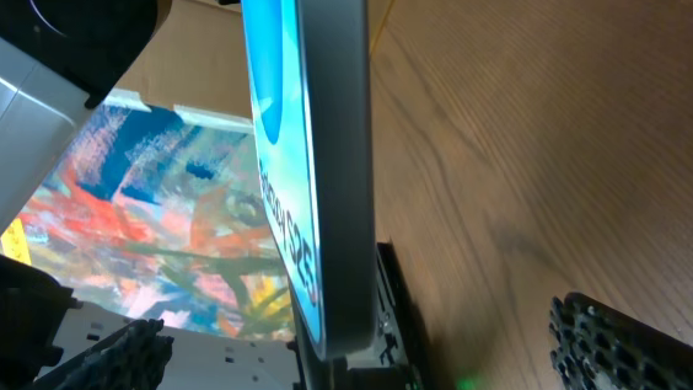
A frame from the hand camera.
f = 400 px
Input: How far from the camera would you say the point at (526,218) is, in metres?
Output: Looking through the camera, the point at (526,218) is about 0.345 metres away.
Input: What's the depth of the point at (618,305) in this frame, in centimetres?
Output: The camera is separated from the point at (618,305) by 26.3 centimetres.
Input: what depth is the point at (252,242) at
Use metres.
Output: Looking through the camera, the point at (252,242) is about 1.064 metres away.
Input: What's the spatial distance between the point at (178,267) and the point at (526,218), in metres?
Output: The 3D distance between the point at (178,267) and the point at (526,218) comes to 0.974 metres.
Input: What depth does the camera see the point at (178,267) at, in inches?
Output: Along the camera's viewing axis, the point at (178,267) is 42.6 inches out.
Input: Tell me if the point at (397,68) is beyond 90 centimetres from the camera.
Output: no
